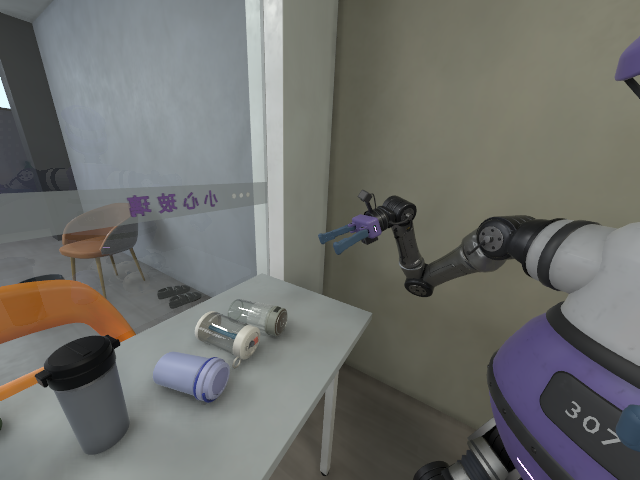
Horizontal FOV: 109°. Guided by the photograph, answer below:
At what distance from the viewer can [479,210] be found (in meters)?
0.913

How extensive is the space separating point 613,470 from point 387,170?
98.5 centimetres

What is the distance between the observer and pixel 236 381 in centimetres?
49.7

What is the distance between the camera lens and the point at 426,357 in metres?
1.179

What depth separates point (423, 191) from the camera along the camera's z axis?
1.002m

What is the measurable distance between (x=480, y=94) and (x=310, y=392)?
109.3 centimetres

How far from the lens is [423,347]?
117.4cm

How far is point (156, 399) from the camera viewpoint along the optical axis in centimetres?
45.2

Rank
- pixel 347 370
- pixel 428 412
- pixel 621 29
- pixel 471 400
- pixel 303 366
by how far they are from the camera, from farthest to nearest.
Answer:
pixel 347 370
pixel 428 412
pixel 471 400
pixel 621 29
pixel 303 366

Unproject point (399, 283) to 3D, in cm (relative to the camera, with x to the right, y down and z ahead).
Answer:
(40.2, 22.0, 115.9)

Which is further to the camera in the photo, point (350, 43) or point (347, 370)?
point (347, 370)

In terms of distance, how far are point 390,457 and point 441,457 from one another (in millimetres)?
229

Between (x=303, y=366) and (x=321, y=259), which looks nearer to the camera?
(x=303, y=366)

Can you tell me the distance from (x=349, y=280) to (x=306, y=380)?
831 millimetres

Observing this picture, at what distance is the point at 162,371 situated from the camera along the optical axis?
454 mm

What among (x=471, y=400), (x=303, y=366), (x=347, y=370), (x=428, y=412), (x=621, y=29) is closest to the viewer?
(x=303, y=366)

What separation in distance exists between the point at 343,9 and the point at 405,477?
6.535 feet

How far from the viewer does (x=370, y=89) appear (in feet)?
3.328

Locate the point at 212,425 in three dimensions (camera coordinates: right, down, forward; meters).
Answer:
(-0.193, 0.333, 0.412)

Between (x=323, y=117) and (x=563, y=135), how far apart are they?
2.865 ft

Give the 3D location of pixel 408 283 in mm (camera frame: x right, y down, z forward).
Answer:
(302, 148, 783)

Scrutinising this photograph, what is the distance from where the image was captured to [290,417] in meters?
0.431
